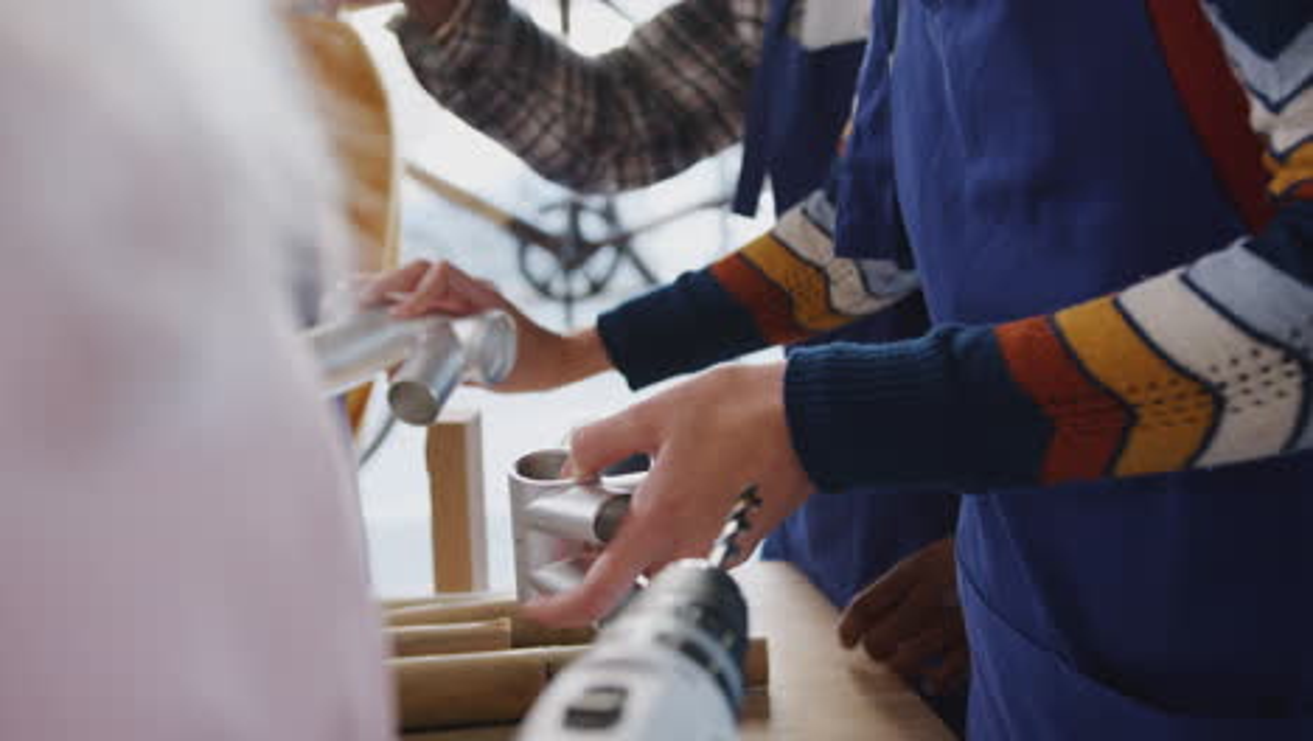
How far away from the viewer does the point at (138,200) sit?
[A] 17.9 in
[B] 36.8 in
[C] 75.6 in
A
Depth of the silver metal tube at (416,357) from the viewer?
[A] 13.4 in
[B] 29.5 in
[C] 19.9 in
B
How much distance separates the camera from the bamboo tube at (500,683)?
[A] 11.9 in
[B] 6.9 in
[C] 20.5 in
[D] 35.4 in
D
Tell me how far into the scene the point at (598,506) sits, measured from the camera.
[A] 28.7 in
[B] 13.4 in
A
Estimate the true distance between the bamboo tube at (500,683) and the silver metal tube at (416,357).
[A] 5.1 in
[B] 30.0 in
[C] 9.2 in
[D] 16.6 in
C
